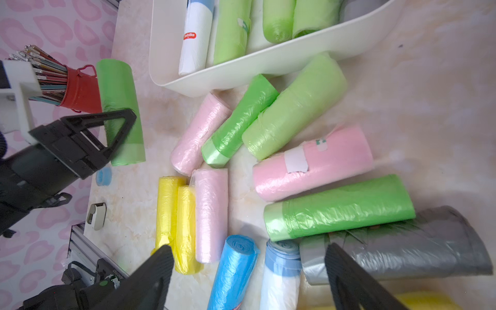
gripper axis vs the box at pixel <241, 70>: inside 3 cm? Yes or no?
no
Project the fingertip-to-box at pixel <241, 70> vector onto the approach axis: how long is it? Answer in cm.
19.5 cm
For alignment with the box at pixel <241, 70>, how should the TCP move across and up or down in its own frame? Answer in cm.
left by 0.7 cm; up by 7.9 cm
